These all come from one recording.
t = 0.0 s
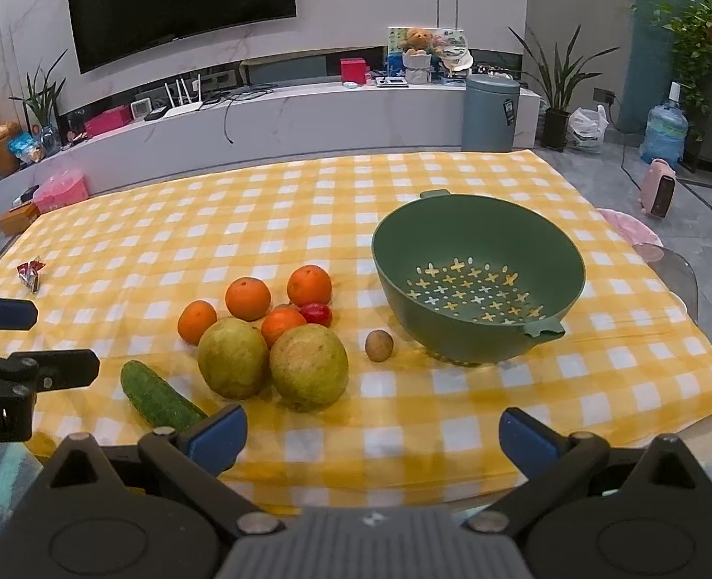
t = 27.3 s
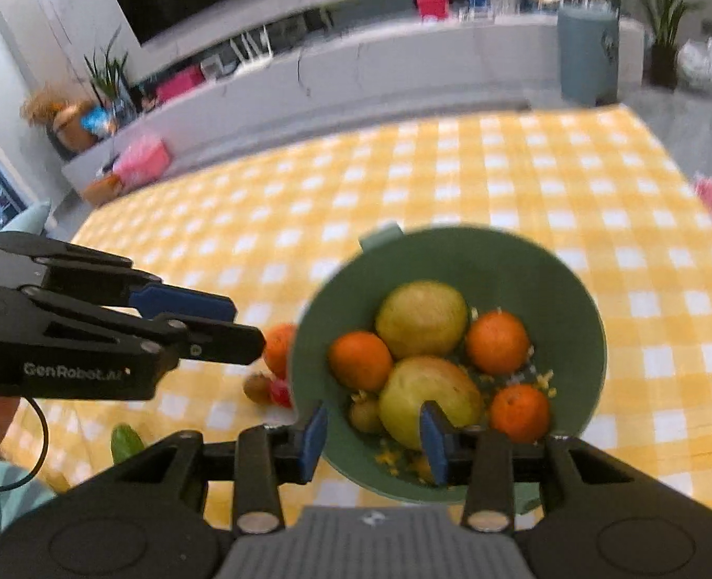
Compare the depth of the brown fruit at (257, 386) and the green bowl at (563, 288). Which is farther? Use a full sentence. Between the brown fruit at (257, 386) and the green bowl at (563, 288), the more distant from the lens is the brown fruit.
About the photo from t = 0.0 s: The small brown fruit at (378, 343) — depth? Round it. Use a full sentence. Relative to the camera, the small brown fruit at (378, 343) sits at a depth of 34 cm.
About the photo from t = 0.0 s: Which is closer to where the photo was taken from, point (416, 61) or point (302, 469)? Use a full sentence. Between point (302, 469) and point (416, 61), the nearer to the camera turns out to be point (302, 469).
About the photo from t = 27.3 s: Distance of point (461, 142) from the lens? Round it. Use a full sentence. By my estimate, point (461, 142) is 50 cm from the camera.
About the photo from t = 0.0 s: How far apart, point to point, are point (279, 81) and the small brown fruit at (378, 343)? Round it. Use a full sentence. The segment joining point (279, 81) and the small brown fruit at (378, 343) has a length of 197 cm.
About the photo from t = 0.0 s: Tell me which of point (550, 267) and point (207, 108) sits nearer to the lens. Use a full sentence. Of point (550, 267) and point (207, 108), the camera is closer to point (550, 267).
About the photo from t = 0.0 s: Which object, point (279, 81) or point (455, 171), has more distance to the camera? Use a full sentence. Of point (279, 81) and point (455, 171), the more remote from the camera is point (279, 81).
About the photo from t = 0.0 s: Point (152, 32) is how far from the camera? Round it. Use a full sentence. Relative to the camera, point (152, 32) sits at a depth of 149 cm.
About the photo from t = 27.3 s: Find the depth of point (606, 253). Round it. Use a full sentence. From the lens, point (606, 253) is about 32 cm away.
